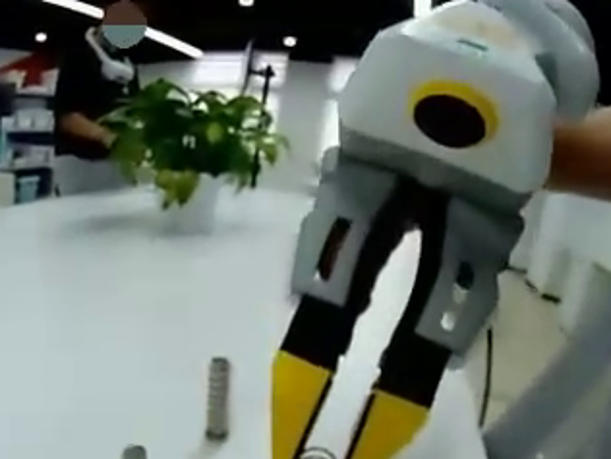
Operator: How much further from the camera does the point at (68, 134) appear to be than the point at (41, 303)? In metres, please. Just the number.
Robot: 0.810
Operator: What's the difference between how far the point at (31, 237) is and how far the point at (540, 397) is from the camera? In metres, please. Just the number.
Robot: 0.450
Operator: Which one is closer to the lens, the point at (178, 324) or the point at (174, 99), in this image?
Robot: point at (178, 324)
Operator: Say the depth of the point at (200, 121). In metres, please. Just the number.
Robot: 0.789
Operator: How far does the point at (540, 397) sit from the point at (68, 134)? In metres, please. Just the number.
Robot: 1.451
